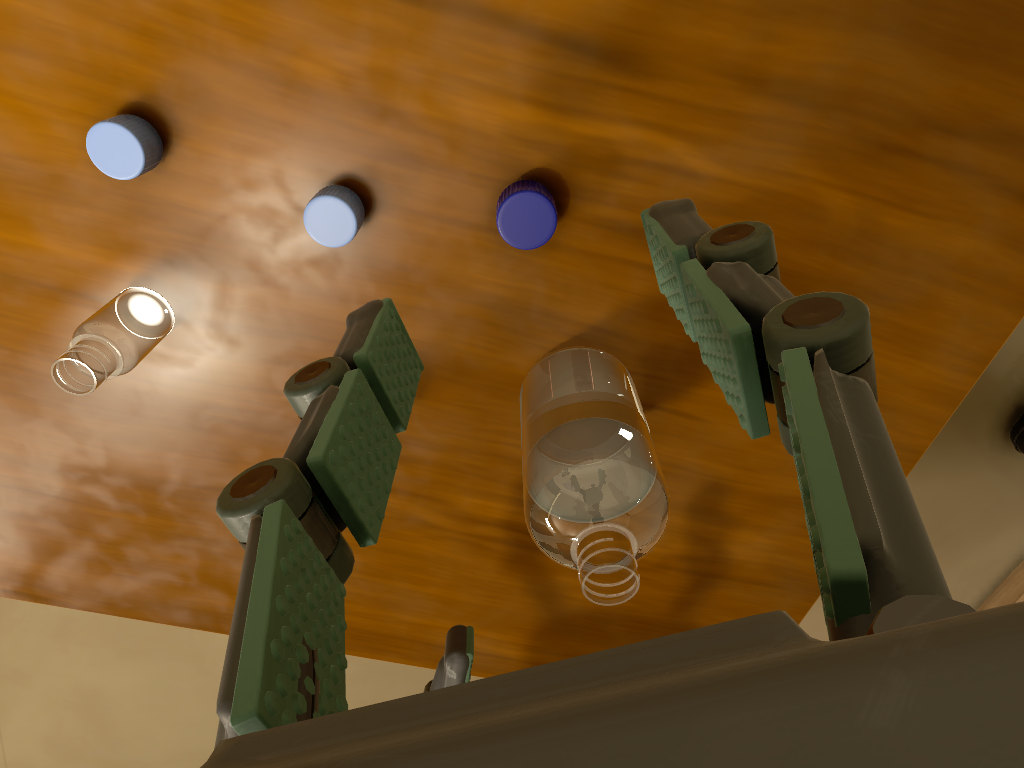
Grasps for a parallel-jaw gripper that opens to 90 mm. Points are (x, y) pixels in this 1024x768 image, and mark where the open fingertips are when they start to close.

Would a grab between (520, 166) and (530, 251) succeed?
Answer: Yes

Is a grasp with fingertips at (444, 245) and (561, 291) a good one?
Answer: No

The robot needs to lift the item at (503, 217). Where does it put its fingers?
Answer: [[472, 216], [578, 204]]

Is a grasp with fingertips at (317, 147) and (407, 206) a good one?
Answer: No

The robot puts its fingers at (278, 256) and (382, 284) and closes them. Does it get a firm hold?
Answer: No

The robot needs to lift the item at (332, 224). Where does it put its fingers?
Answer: [[294, 180], [377, 244]]

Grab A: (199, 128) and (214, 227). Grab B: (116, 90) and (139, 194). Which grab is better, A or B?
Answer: B

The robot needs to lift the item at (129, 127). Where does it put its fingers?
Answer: [[98, 90], [163, 194]]

